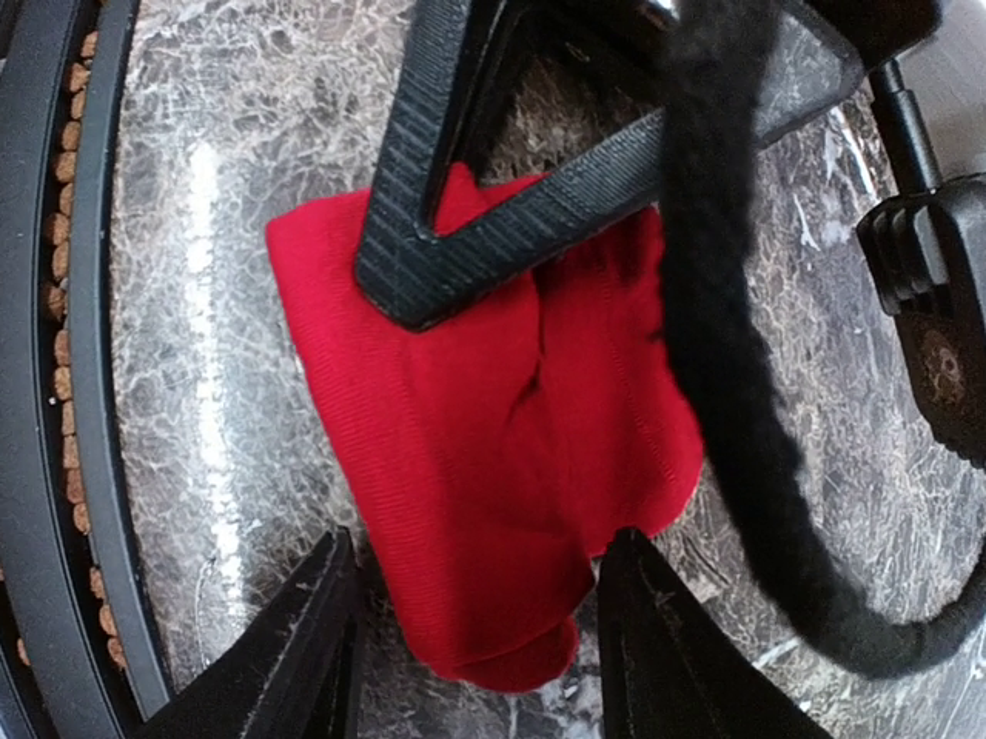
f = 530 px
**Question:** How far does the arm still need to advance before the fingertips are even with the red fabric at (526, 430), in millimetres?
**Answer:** 20 mm from the fingertips.

